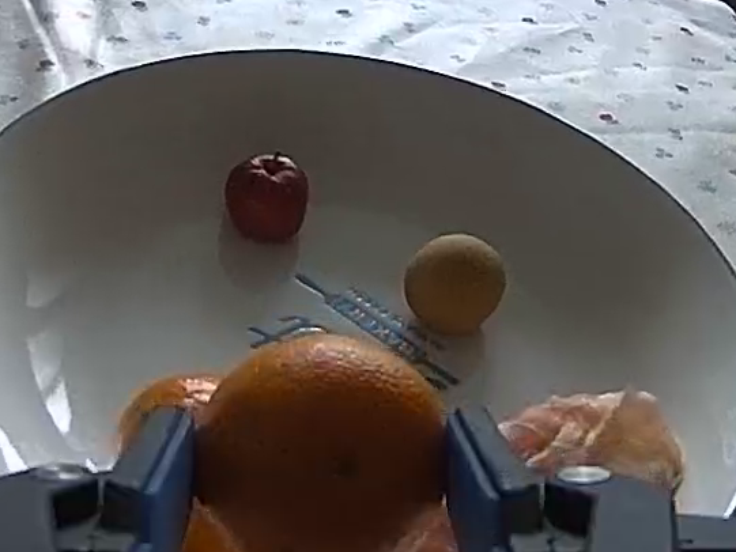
Before grasping, the arm should get the white bowl @ (83, 267) into the image centre. Should the camera yaw right or left? left
Left or right: which direction should I push the white bowl @ (83, 267) to widen its gap from the photo's centre line? left
Suppose a lens blur is added that grows stronger with distance from the camera. Which of the small orange fruit @ (319, 450) or the small red fruit @ (265, 193) would be less blurred? the small orange fruit
